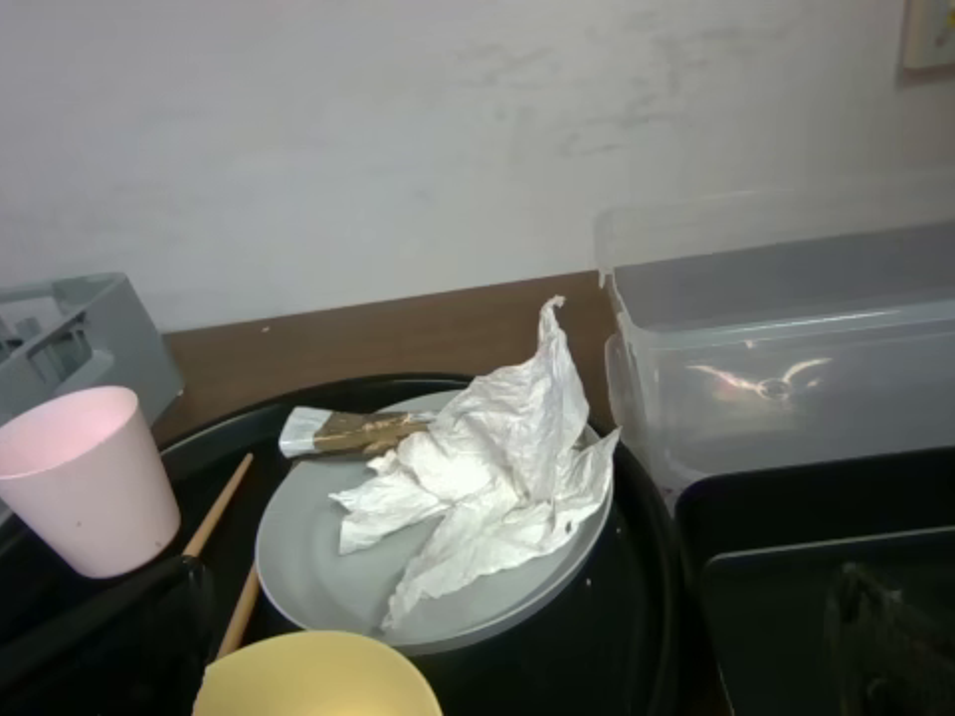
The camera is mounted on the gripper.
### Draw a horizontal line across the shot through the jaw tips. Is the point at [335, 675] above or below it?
below

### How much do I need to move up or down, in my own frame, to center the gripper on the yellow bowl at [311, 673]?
down by 13.2 cm

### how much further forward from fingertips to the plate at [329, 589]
17.0 cm

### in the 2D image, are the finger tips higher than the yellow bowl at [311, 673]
yes

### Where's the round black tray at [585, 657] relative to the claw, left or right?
right

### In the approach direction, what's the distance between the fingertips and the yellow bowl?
9.4 cm

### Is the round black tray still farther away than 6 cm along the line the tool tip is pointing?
yes

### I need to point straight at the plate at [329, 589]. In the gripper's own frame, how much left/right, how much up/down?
left by 9.4 cm, down by 16.6 cm

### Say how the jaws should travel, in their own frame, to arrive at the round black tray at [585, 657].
right by 2.8 cm, down by 15.2 cm, forward by 11.9 cm

